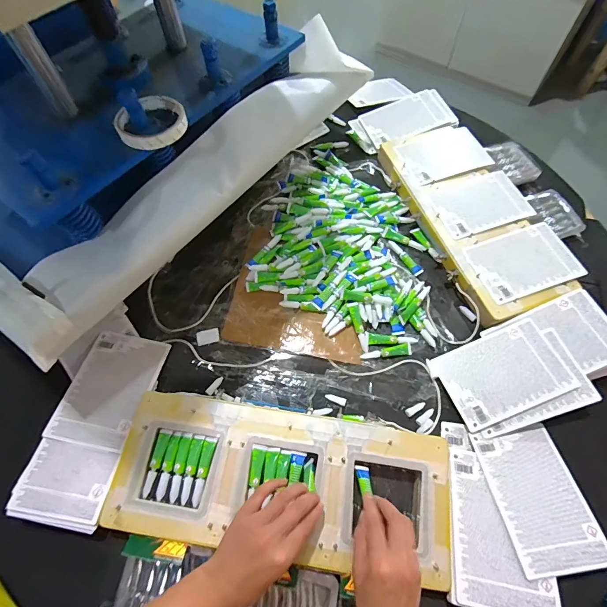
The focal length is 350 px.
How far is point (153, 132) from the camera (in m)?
0.452
